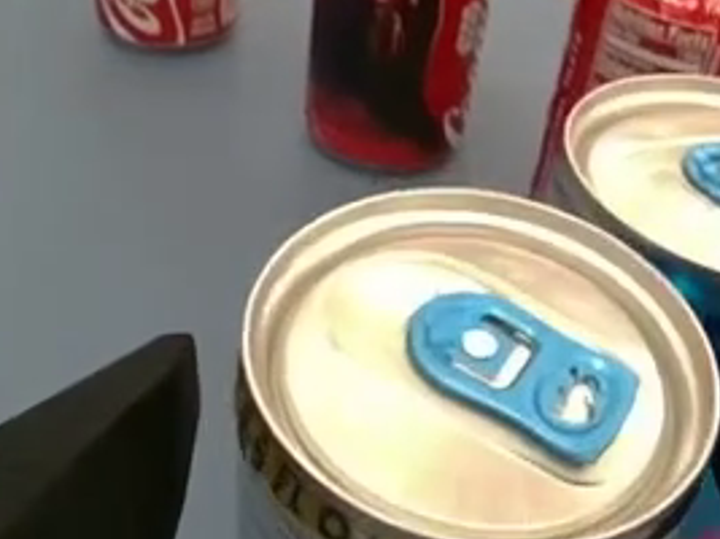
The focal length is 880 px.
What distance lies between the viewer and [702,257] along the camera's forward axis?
4.97 inches

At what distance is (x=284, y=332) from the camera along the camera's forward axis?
4.47 inches

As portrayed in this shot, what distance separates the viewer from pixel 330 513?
0.316 ft

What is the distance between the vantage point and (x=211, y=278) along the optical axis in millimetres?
312

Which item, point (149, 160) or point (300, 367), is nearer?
point (300, 367)

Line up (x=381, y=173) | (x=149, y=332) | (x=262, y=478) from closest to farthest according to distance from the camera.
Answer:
(x=262, y=478) < (x=149, y=332) < (x=381, y=173)

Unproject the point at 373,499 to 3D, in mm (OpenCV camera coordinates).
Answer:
(1, 25, 95)

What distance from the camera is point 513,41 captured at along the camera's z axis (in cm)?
45.7

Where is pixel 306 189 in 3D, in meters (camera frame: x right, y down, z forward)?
(-0.022, -0.032, 0.353)

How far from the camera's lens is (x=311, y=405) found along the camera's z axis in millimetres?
105

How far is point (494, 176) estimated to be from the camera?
1.189 feet

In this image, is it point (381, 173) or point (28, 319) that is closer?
point (28, 319)

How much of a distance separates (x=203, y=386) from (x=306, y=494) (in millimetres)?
184

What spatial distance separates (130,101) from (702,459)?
34.2cm

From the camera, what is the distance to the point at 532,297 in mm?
118

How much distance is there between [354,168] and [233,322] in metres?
0.10

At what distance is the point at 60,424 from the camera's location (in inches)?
3.12

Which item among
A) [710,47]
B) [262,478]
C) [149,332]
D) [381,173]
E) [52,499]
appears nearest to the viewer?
[52,499]

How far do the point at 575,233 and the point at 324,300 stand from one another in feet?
0.12

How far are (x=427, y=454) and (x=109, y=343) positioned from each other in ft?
0.68

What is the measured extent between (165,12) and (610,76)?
233 mm

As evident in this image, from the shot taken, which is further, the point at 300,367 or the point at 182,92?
the point at 182,92

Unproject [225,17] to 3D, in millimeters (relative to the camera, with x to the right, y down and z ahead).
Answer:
(-67, -125, 427)
